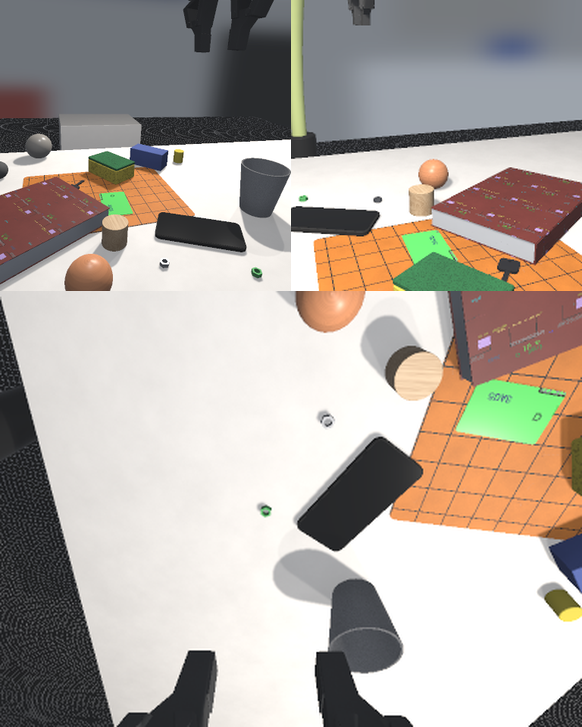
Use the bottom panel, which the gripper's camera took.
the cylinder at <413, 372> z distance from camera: 12.7 inches
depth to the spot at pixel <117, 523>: 17.8 inches
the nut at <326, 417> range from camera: 14.7 inches
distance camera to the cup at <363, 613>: 17.1 inches
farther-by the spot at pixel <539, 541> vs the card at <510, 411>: 3.4 inches
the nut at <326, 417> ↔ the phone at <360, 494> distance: 4.0 inches
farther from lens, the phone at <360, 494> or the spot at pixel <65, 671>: the spot at pixel <65, 671>
